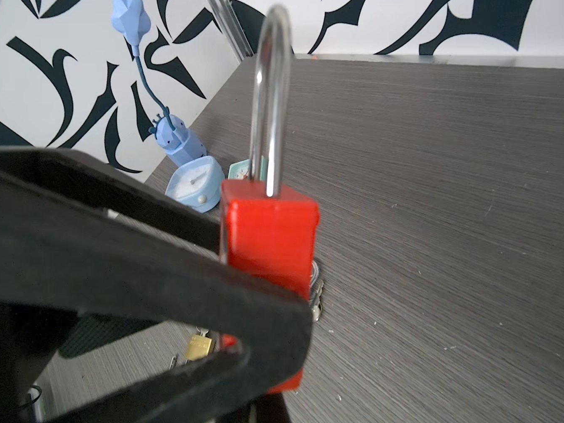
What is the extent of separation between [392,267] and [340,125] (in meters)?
0.219

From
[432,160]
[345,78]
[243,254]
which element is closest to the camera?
[243,254]

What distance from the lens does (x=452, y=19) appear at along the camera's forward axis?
409mm

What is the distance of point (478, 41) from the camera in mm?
412

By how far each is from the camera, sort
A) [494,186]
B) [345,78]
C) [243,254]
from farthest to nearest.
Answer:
[345,78] > [494,186] > [243,254]

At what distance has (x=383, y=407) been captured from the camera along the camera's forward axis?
0.246 m

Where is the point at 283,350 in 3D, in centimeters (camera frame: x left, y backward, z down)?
(0.0, -6.1, 2.8)

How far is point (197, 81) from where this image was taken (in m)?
0.666

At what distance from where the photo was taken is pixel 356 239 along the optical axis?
0.331 m

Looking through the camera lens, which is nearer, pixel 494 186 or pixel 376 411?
pixel 376 411

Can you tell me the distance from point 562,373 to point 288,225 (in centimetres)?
27.3

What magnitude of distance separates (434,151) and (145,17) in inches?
15.45

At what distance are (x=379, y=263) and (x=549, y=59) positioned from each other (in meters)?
0.313

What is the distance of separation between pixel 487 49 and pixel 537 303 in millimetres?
327

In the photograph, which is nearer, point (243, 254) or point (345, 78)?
point (243, 254)

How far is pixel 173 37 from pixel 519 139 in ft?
2.057

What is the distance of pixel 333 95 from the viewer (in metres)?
0.473

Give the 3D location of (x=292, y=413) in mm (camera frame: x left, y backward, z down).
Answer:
(-8, -267, 178)

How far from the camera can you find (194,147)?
19.68 inches

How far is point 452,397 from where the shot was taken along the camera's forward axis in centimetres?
23.5

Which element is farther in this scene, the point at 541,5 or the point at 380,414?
the point at 541,5

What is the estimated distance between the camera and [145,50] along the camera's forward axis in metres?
0.564

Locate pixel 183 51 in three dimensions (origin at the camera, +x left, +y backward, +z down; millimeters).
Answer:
(226, -621, -340)
